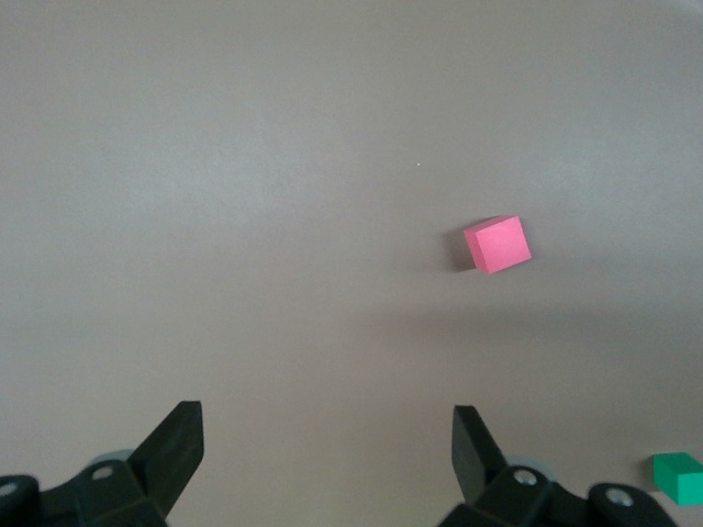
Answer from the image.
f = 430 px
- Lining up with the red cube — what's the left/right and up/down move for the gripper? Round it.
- 20 centimetres right and 6 centimetres up
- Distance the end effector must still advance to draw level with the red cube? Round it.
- about 40 centimetres
